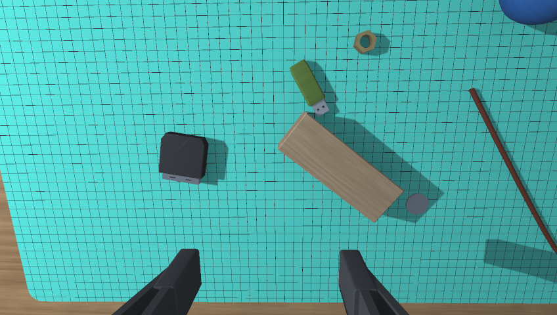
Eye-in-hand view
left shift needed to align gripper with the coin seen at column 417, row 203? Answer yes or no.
no

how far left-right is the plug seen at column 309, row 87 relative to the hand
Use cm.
Maybe 2.8 centimetres to the right.

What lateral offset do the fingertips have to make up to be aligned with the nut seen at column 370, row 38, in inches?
For the nut seen at column 370, row 38: 3.1 inches to the right.

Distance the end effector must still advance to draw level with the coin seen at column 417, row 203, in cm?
It's 13.4 centimetres.

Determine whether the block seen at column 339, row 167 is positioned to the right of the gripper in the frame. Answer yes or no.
yes

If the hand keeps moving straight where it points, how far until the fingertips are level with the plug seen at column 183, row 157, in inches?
4.6 inches in the pointing direction.

